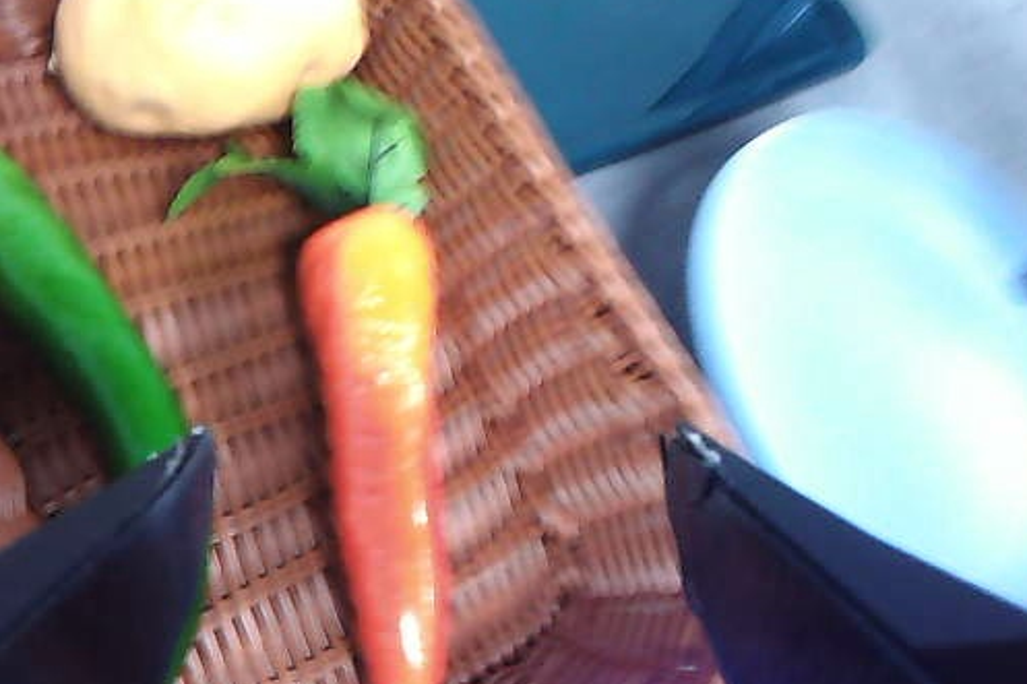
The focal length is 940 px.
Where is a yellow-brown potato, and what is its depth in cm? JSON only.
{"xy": [211, 19], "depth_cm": 26.2}
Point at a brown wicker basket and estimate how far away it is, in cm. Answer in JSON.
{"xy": [550, 331], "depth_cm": 28.2}
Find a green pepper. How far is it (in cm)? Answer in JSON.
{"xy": [36, 277], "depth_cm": 23.7}
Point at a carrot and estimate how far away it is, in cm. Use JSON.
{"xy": [375, 455], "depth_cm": 25.4}
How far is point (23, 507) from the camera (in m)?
0.23
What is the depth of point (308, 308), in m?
0.27
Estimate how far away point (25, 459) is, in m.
0.24
